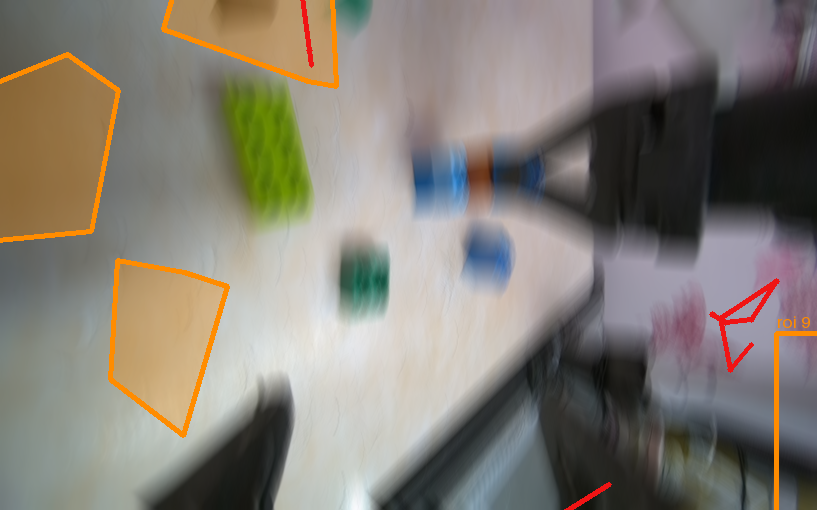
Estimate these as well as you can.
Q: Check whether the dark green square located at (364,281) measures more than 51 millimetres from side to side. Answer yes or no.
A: No.
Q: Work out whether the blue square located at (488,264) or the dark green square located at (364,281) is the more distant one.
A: blue square
